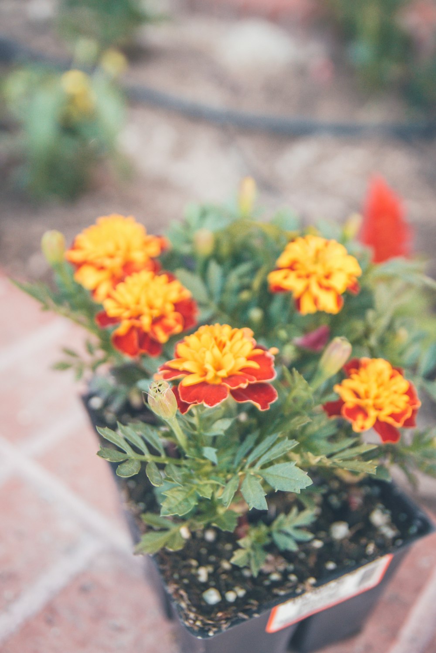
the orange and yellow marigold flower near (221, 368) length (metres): 0.043
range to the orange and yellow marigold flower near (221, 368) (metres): 0.303
